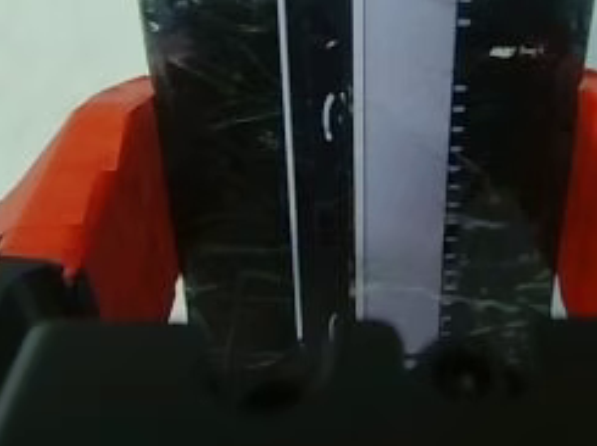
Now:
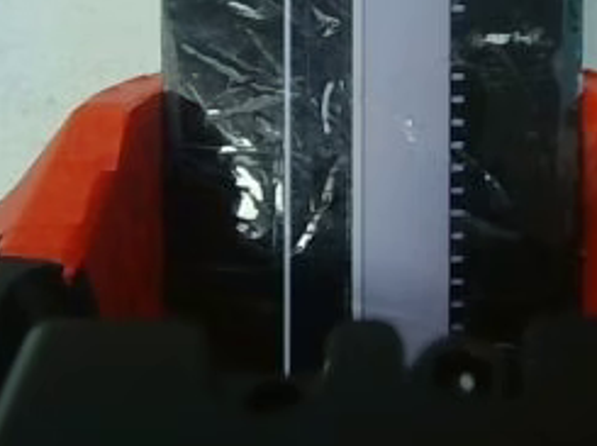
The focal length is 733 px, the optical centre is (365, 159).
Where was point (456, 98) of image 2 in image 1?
moved
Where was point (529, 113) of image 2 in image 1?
moved
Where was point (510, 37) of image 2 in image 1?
moved
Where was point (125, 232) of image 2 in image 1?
on the gripper
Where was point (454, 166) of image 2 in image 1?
moved
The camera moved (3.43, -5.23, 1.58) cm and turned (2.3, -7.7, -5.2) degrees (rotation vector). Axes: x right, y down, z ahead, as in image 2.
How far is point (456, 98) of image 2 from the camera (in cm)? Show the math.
Match in image 1: it moved, so can't triangulate
Depth by eye ~ 10.7 cm
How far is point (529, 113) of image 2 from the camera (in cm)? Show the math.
Match in image 1: it moved, so can't triangulate
Depth by eye ~ 10.7 cm
